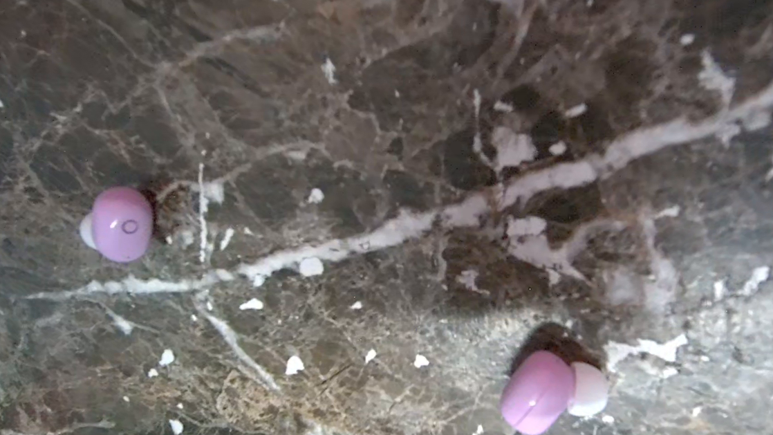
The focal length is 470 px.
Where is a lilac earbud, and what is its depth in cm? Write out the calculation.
Location: (115, 227)
Opposite edges: (101, 254), (140, 193)
Apparent size = sqrt((140 - 101)**2 + (254 - 193)**2) = 72 px
Real size ~ 2.0 cm
Distance = focal length * real size / apparent size = 470 * 2.0 / 72 = 13.1 cm
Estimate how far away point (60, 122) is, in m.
0.15
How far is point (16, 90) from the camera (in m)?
0.15
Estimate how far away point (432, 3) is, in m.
0.10
